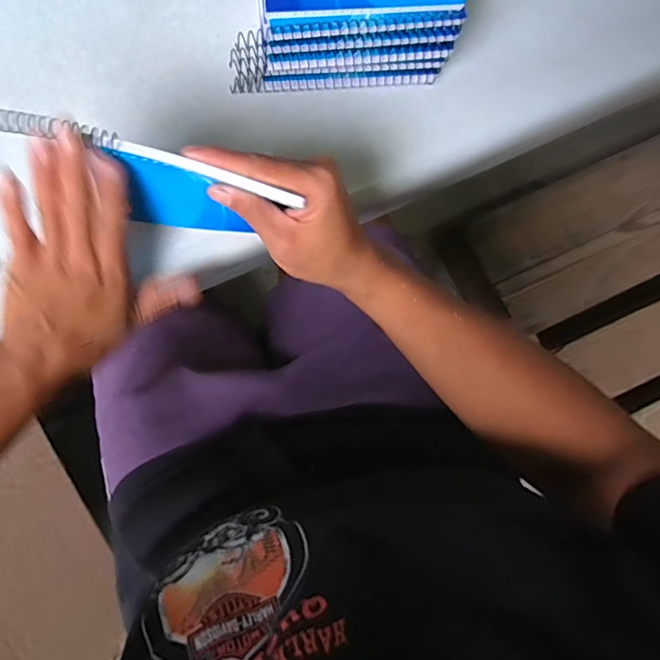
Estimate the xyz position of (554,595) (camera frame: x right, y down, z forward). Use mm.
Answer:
(87, 104, 247)

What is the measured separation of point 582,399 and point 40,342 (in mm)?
322

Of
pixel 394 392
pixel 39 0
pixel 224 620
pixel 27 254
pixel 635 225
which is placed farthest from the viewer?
pixel 635 225

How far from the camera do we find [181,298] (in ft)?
1.060

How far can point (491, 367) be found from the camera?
344mm

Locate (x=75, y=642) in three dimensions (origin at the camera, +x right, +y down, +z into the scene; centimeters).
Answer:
(-23.1, 27.4, 46.8)

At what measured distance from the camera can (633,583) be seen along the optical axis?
0.253 m

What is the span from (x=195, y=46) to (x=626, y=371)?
0.984 metres

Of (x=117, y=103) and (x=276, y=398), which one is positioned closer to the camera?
(x=117, y=103)

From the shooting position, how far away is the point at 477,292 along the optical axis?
116.8 centimetres

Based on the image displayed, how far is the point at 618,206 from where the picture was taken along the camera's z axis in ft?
3.635

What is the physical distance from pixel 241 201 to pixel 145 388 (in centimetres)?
23.0

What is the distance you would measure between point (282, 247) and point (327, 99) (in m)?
0.137

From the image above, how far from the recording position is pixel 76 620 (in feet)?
1.558

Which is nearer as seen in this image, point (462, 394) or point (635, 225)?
point (462, 394)

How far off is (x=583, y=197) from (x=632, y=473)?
92.6 centimetres

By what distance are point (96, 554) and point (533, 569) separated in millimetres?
422

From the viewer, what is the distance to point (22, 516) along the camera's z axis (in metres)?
0.474

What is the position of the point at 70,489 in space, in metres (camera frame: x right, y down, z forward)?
(-0.269, 0.162, 0.512)

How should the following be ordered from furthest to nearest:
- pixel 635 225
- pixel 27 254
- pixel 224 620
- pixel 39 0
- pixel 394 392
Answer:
pixel 635 225 → pixel 394 392 → pixel 39 0 → pixel 27 254 → pixel 224 620

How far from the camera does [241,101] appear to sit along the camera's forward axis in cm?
34.5

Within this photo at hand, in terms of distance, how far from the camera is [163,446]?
43.2cm
